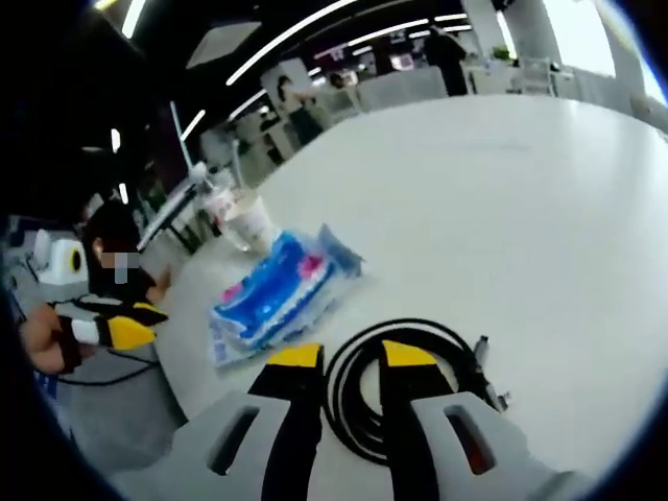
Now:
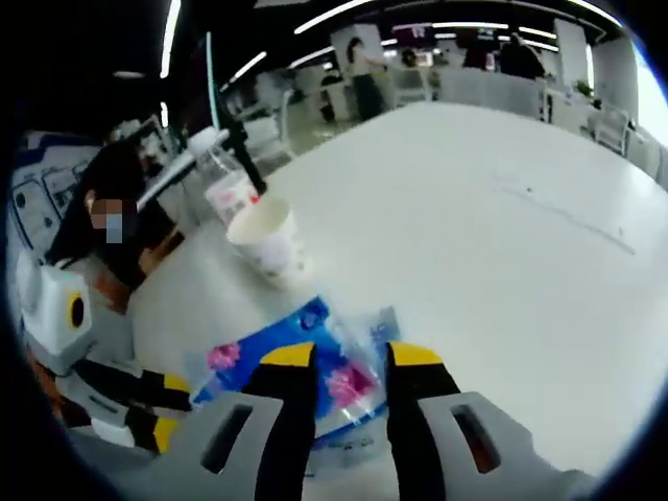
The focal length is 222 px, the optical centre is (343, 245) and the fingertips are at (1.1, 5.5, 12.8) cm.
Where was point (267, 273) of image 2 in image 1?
[253, 238]
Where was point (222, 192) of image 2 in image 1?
[215, 199]
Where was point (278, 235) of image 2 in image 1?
[255, 207]
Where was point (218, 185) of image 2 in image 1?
[212, 195]
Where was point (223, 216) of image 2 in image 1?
[218, 215]
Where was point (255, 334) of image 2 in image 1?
[250, 271]
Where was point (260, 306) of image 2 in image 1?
[252, 266]
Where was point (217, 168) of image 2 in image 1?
[210, 186]
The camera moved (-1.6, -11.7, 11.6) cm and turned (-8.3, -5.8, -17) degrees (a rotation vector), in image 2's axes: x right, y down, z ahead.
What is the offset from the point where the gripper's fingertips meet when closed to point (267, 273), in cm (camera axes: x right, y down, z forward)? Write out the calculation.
Same point in image 1: (253, 238)
Lens distortion: small
Corrected for the turn = (253, 238) rotated by (8.3, 5.8, 17) degrees = (287, 184)
Disparity in y = 184 - 273 = -89 px
Pixels from centre = 184 - 245 = -61 px
Depth = (focal length * move down - pixels from centre * move ahead) / disparity = (222 * (-11.7) - (-61) * 11.6) / (-89) = (-2597.4 - (-707.6)) / (-89) = -1889.8 / (-89) = 21.2 cm
Right of the camera ~ -7.6 cm
Down from the camera ~ 2.9 cm
From the fingertips = (right, down, depth) - fingertips = (-7.6, 2.9, 21.2) - (1.1, 5.5, 12.8) = (-8.7, -2.6, 8.4) cm
Would the fingertips close on that exact spot? no
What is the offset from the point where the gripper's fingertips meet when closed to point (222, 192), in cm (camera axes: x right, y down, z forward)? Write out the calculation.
Same point in image 1: (215, 199)
Lens distortion: too large to triangulate
Estimated depth ~ 19.5 cm
Right of the camera ~ -12.1 cm
Down from the camera ~ -5.3 cm
From the fingertips = (right, down, depth) - fingertips = (-12.1, -5.3, 19.5) - (1.1, 5.5, 12.8) = (-13.2, -10.8, 6.7) cm
Would the fingertips close on that exact spot? no
